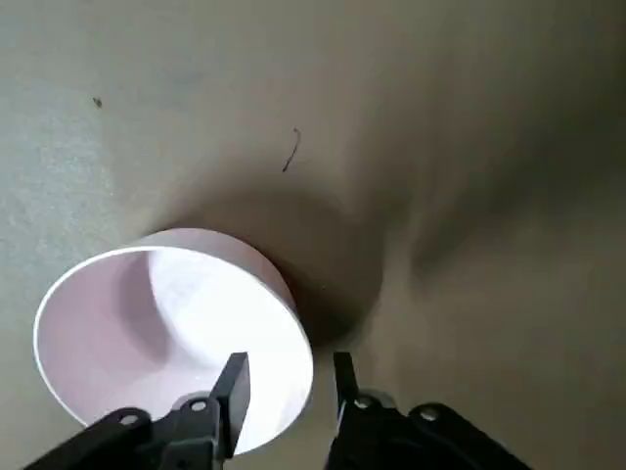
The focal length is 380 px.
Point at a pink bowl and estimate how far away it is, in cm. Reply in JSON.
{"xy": [140, 327], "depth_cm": 20.6}
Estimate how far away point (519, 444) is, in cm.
24.2
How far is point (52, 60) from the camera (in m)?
0.151
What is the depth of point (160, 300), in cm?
20.0
